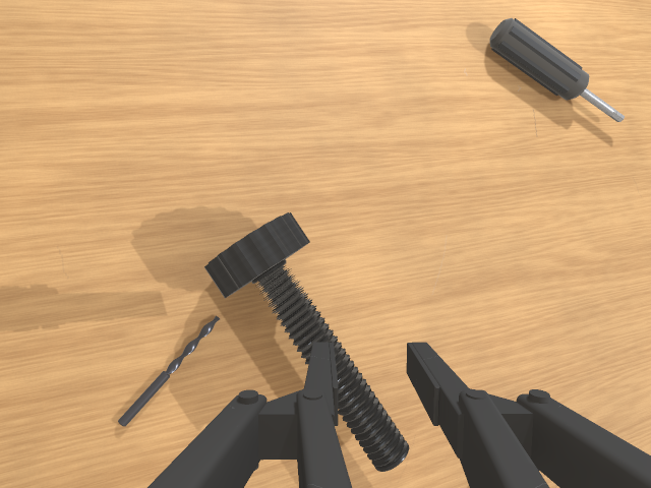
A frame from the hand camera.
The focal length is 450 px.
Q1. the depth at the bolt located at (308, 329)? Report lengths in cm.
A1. 20.5

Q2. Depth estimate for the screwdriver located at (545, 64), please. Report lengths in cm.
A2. 30.2

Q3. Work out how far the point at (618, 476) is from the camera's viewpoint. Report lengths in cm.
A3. 8.1

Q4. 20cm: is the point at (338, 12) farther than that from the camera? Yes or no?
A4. Yes.

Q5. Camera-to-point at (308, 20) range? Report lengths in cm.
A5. 27.4

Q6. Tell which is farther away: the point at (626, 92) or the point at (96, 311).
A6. point at (626, 92)

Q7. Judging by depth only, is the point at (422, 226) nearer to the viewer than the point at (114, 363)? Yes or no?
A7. No.

